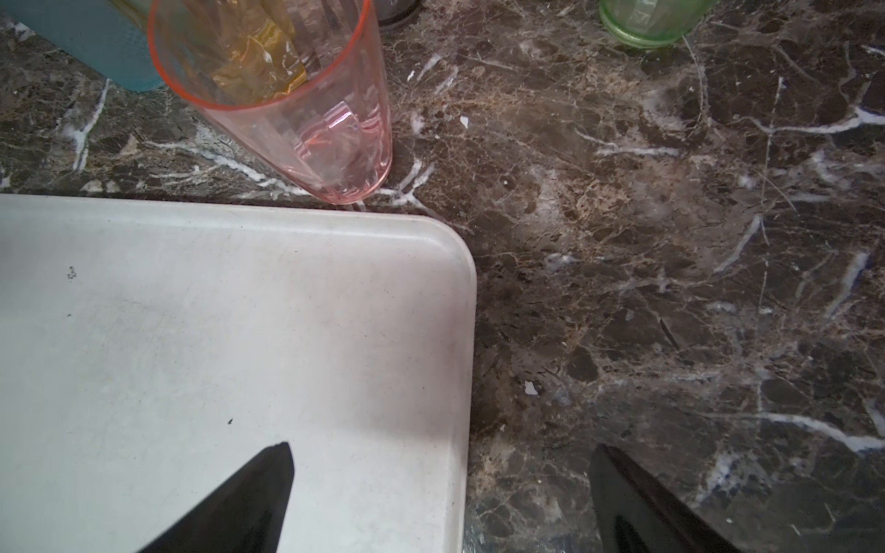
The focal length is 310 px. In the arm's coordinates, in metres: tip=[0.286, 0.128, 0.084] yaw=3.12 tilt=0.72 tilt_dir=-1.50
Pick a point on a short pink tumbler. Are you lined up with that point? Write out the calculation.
Short pink tumbler: at (318, 133)
Going straight down, the gripper lands at: (450, 424)
Offset right in the image ≈ -0.049 m
Offset up in the image ≈ 0.111 m
Image right, in the arm's axes = (cos(yaw), sin(yaw)) = (cos(3.12), sin(3.12)) = (-1.000, 0.022)
Image up, in the arm's axes = (-sin(yaw), cos(yaw)) = (-0.022, -1.000)
Move = offset right × image right + offset up × image up = -0.049 × (-1.000, 0.022) + 0.111 × (-0.022, -1.000) = (0.047, -0.112) m
Goal = tip + move = (0.286, 0.128) + (0.047, -0.112) = (0.333, 0.016) m
Length of the move = √(0.047² + (-0.112)²) = 0.121 m
Lined up (within 0.02 m)? 0.121 ≥ 0.02, so no
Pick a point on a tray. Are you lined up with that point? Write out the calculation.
Tray: at (204, 332)
Going straight down, the gripper lands at: (450, 424)
Offset right in the image ≈ -0.144 m
Offset up in the image ≈ 0.044 m
Image right, in the arm's axes = (cos(yaw), sin(yaw)) = (cos(3.12), sin(3.12)) = (-1.000, 0.022)
Image up, in the arm's axes = (-sin(yaw), cos(yaw)) = (-0.022, -1.000)
Move = offset right × image right + offset up × image up = -0.144 × (-1.000, 0.022) + 0.044 × (-0.022, -1.000) = (0.143, -0.047) m
Goal = tip + move = (0.286, 0.128) + (0.143, -0.047) = (0.429, 0.081) m
Length of the move = √(0.143² + (-0.047)²) = 0.151 m
Lined up (within 0.02 m)? 0.151 ≥ 0.02, so no
